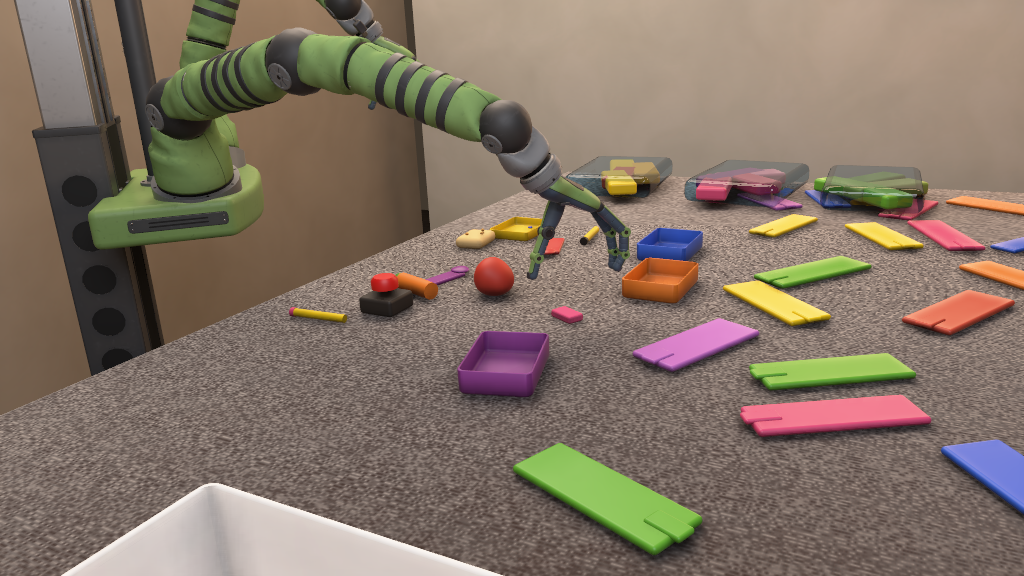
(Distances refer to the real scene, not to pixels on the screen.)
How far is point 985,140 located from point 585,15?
4.683ft

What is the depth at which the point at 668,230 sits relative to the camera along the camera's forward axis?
1.628m

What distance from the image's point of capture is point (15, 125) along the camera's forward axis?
2.102 m

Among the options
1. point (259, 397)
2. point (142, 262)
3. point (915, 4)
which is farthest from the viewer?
point (915, 4)

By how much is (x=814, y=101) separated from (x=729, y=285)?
5.194 ft

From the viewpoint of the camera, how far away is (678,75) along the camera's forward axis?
2.814 meters

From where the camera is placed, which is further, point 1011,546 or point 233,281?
point 233,281

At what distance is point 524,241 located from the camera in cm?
171.3

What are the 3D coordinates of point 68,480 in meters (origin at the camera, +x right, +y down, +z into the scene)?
(-0.488, 0.212, 0.846)

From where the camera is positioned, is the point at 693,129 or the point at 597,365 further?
the point at 693,129

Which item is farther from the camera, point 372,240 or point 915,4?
point 372,240

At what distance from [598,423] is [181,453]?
48.8 cm

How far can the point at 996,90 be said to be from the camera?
2373mm

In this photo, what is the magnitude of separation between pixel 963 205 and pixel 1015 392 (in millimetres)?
1046

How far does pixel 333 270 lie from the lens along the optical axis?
3324 mm

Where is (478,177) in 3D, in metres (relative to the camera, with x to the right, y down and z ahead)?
(-0.146, -0.482, 3.349)

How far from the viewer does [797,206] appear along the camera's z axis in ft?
6.163

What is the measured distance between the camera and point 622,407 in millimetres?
950

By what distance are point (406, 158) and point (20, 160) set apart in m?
1.811

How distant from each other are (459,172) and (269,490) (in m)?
2.677

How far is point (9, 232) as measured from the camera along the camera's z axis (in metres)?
2.120

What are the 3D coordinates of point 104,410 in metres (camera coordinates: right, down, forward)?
(-0.534, 0.160, 1.005)

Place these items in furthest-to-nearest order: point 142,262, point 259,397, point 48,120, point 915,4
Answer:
1. point 915,4
2. point 142,262
3. point 48,120
4. point 259,397
